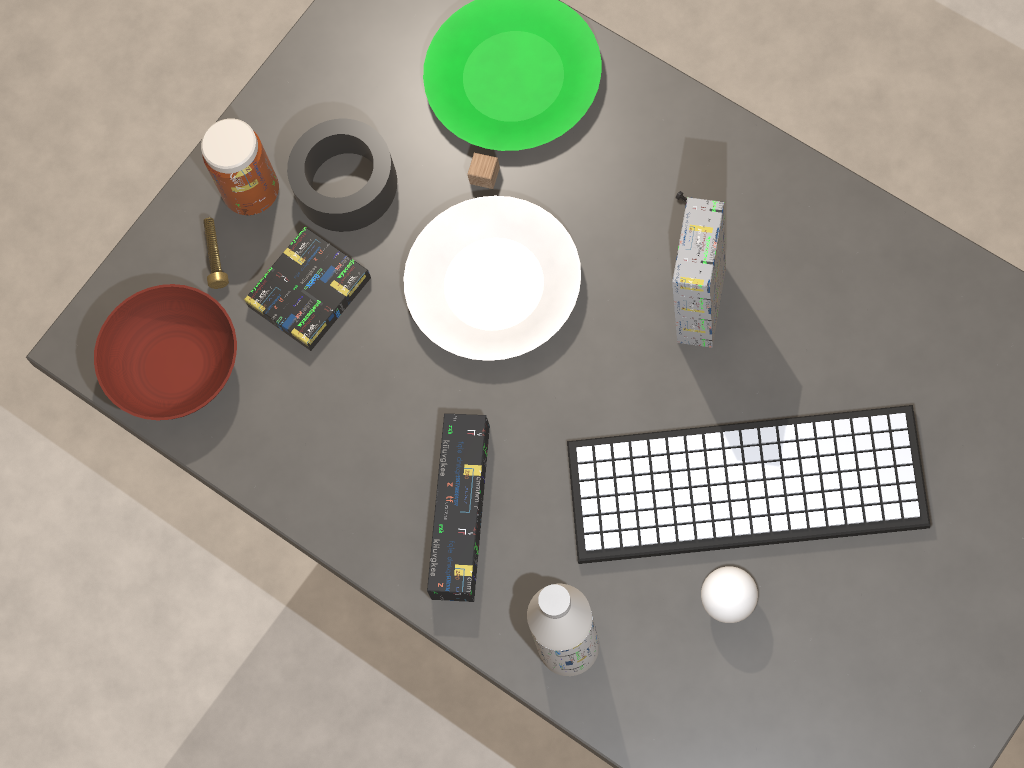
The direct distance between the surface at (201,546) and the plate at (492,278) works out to 0.99 m.
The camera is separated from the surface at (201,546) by 3.28 m.
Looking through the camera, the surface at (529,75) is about 2.53 m away.
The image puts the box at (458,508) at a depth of 2.34 m.
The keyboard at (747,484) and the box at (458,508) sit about 0.30 m from each other.
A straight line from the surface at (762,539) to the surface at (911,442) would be 0.18 m long.
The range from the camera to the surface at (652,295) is 2.43 m.
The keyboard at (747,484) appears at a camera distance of 2.34 m.
